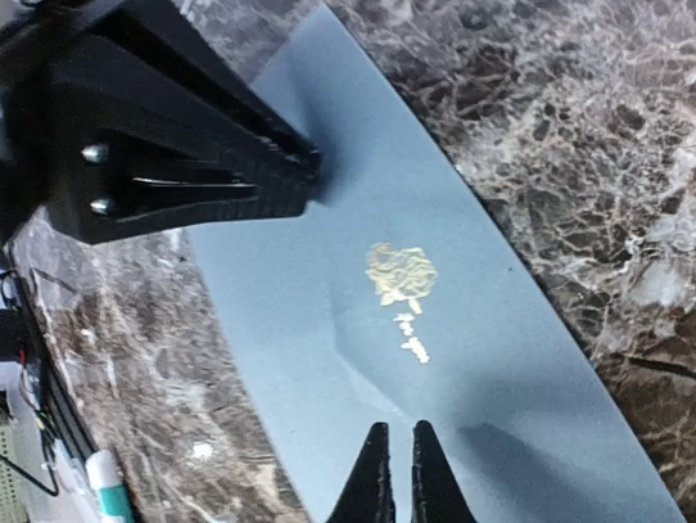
If the gold rose sticker seen at (403, 275) and the green-and-white glue stick seen at (100, 465) were accidentally swapped, on which side of the green-and-white glue stick seen at (100, 465) would the gold rose sticker seen at (403, 275) then be, right or left? left
For an observer way out past the gold rose sticker seen at (403, 275) and the green-and-white glue stick seen at (100, 465), facing the camera, which would be the foreground object, the green-and-white glue stick seen at (100, 465) or the gold rose sticker seen at (403, 275)? the green-and-white glue stick
Assuming the green-and-white glue stick seen at (100, 465) and the gold rose sticker seen at (403, 275) were identical in real size, which would cover fewer pixels, the gold rose sticker seen at (403, 275) or the green-and-white glue stick seen at (100, 465)? the green-and-white glue stick
A scanner reads this picture one horizontal line at a time, beginning with the bottom line. Which of the green-and-white glue stick seen at (100, 465) or the gold rose sticker seen at (403, 275) does it reach first? the green-and-white glue stick
Someone facing the camera is told to glance toward the green-and-white glue stick seen at (100, 465). With 12 o'clock straight ahead, should they glance nearer 9 o'clock or 3 o'clock? 3 o'clock
